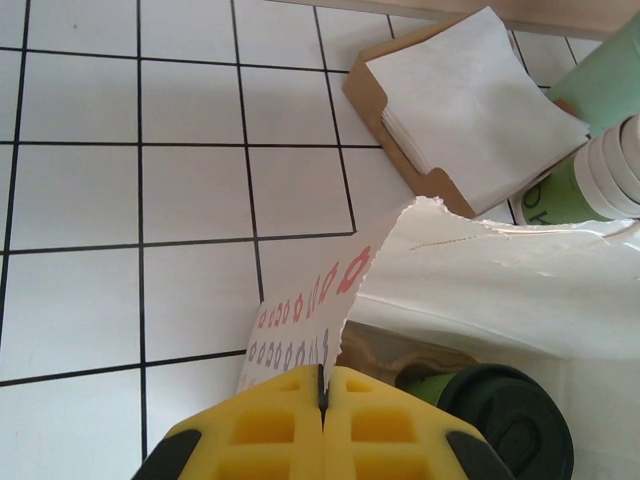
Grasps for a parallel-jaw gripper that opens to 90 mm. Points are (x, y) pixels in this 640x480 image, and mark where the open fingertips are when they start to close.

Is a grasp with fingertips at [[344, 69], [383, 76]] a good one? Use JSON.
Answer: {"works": true}

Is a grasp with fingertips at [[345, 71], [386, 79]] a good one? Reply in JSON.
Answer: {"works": true}

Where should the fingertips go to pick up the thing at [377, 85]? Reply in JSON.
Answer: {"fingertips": [[349, 73], [380, 76]]}

